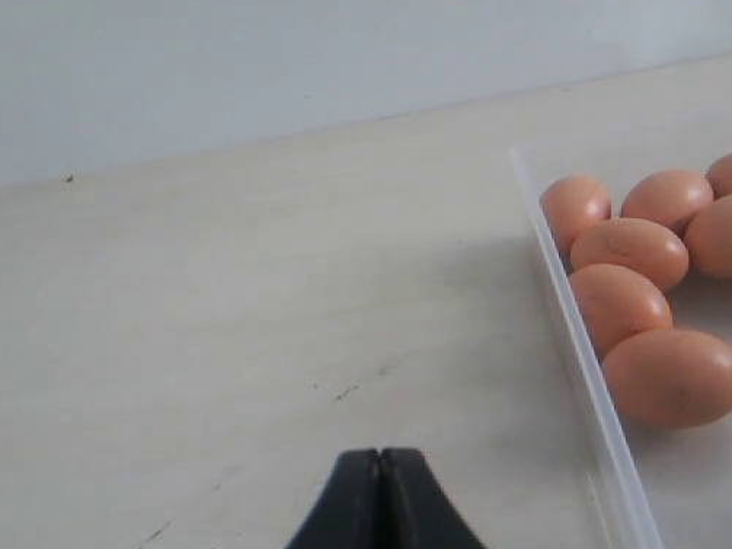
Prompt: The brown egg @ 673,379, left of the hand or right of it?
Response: The answer is right.

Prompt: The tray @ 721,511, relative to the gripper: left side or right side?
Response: Looks like right.

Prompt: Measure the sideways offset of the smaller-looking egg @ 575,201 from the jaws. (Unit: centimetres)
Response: Roughly 11.1 centimetres to the right for the smaller-looking egg @ 575,201.

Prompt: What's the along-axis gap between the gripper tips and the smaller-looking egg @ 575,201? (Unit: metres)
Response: About 0.291 metres, forward only.

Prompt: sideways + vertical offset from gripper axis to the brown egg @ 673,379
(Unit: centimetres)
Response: In the gripper frame, pointing the fingers straight at the brown egg @ 673,379 calls for a shift of 11.9 centimetres to the right and 5.5 centimetres down.

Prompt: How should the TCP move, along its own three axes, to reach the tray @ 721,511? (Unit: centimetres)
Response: The fingertips will meet the tray @ 721,511 after a gripper-frame move of 13.5 centimetres to the right, 10.0 centimetres down and 13.6 centimetres forward.

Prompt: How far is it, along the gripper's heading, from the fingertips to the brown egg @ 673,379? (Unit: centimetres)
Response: 15.9 centimetres along the approach axis.

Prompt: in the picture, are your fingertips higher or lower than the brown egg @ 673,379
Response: The fingertips are lower in the picture.

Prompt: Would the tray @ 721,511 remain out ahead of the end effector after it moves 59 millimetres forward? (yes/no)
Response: yes

